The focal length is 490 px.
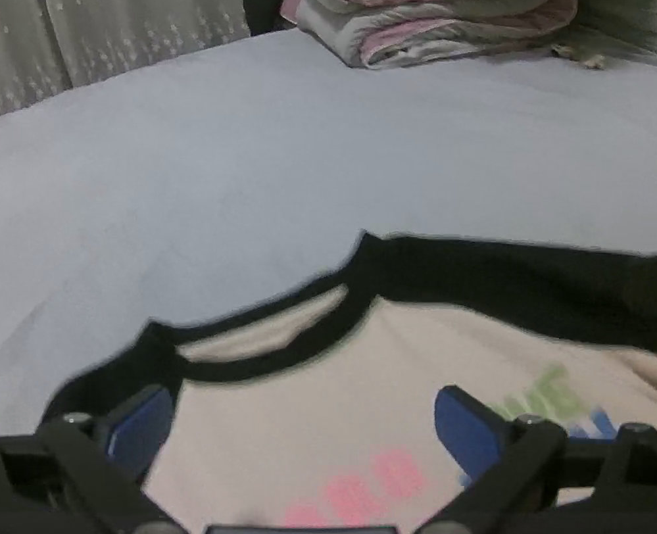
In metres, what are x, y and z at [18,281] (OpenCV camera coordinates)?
(-0.267, 0.011, 0.367)

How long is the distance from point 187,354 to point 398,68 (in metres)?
0.642

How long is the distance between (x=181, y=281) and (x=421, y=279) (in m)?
0.164

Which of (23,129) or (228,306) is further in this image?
(23,129)

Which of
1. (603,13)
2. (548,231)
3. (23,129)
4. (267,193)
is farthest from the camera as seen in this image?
(23,129)

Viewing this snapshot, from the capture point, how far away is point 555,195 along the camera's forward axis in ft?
1.220

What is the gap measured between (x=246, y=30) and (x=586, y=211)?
6.836 ft

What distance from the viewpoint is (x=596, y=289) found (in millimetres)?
260

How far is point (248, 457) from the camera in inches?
8.36

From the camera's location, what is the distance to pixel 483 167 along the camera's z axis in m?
0.427

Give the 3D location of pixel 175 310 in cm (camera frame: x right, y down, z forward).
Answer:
(-9.9, 2.8, 30.9)

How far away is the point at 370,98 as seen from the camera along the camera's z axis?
2.060 ft

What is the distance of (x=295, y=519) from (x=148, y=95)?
0.863 meters

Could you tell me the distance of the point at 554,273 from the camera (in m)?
0.278

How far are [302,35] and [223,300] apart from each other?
104.1 centimetres

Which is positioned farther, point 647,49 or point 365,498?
point 647,49

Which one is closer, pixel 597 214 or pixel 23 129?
pixel 597 214

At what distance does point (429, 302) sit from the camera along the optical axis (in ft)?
0.932

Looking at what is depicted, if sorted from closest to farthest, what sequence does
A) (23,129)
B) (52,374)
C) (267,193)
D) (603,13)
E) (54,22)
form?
(52,374) → (267,193) → (603,13) → (23,129) → (54,22)

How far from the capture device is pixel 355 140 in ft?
1.675

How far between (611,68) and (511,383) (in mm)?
676

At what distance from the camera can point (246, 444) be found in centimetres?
21.9

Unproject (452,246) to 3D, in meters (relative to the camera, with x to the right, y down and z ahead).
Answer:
(0.080, -0.013, 0.312)
